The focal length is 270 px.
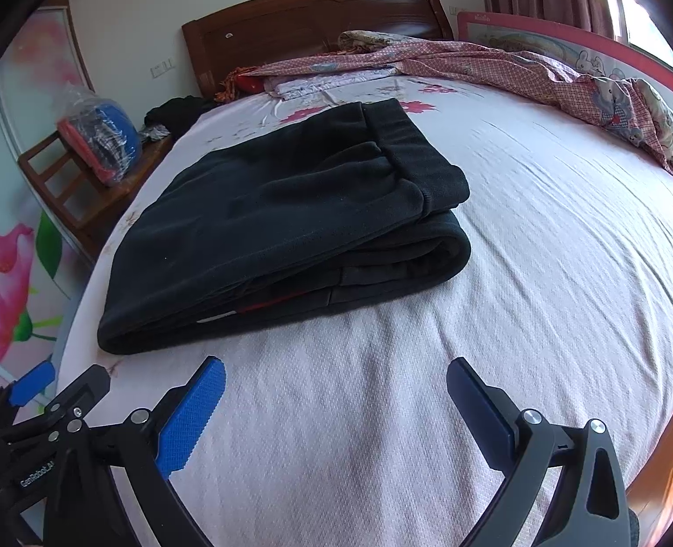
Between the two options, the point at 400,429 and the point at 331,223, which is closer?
the point at 400,429

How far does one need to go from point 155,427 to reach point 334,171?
179 mm

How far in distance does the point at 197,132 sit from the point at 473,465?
1.00m

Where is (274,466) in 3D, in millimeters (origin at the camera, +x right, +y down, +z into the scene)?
(-33, 102, 116)

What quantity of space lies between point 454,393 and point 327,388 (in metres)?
0.07

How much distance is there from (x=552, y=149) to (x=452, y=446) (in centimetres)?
42.7

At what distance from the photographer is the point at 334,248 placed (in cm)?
14.1

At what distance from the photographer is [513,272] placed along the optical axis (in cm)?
16.6

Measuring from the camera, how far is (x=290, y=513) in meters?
0.10

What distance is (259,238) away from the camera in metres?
0.16

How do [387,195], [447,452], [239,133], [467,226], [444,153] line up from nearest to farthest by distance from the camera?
[447,452] < [387,195] < [467,226] < [444,153] < [239,133]

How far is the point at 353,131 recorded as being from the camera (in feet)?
0.68

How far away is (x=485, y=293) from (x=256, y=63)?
1848 mm

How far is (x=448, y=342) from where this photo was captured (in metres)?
0.15

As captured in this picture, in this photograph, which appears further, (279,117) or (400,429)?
(279,117)

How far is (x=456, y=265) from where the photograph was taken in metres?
0.16

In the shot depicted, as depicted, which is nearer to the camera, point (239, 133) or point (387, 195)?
point (387, 195)

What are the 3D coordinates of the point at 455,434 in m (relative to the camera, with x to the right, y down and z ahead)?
(0.061, 0.082, 0.112)

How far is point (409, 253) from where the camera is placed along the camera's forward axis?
16.0 cm

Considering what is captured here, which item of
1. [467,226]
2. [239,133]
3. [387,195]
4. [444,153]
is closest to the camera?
[387,195]

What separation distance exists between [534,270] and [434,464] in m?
0.15

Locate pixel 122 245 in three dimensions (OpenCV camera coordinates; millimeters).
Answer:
(-208, -30, 204)

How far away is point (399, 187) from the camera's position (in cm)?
14.6
